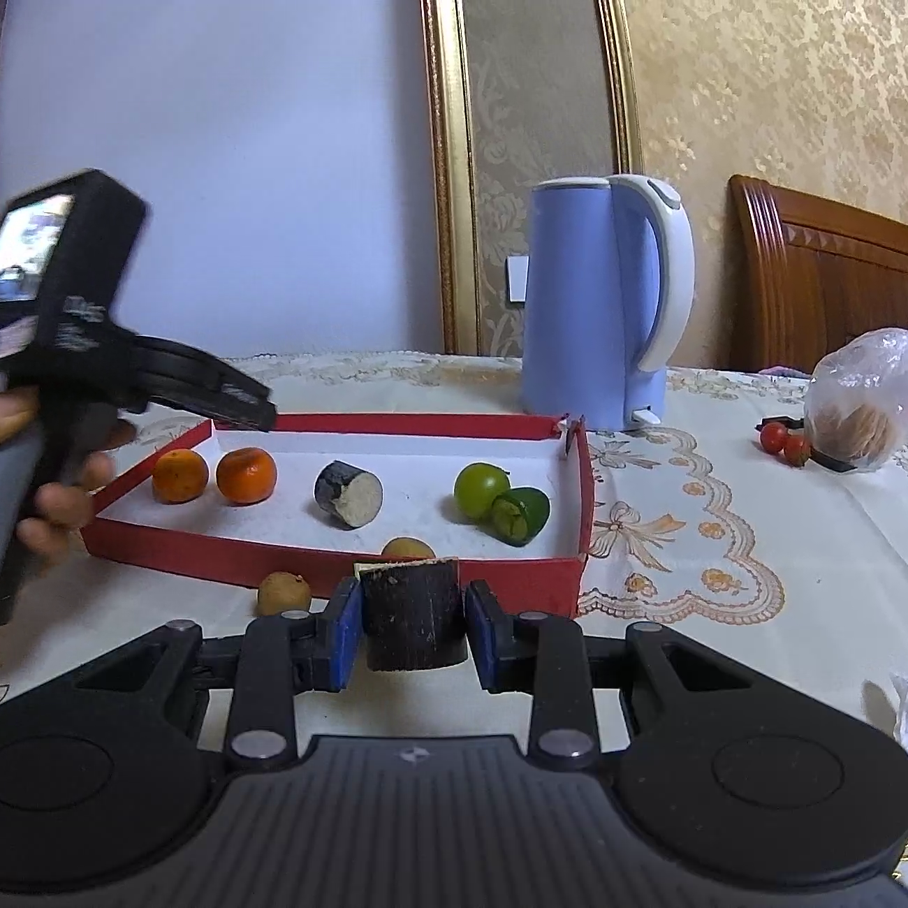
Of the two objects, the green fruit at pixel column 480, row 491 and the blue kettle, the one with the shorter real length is the green fruit.
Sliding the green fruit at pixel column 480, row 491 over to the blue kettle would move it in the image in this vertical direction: up.
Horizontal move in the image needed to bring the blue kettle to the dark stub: left.
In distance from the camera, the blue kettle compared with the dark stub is farther.
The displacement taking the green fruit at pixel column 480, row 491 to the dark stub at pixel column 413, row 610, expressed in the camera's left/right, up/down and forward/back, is 0.041 meters to the left, 0.020 meters down and 0.190 meters back.
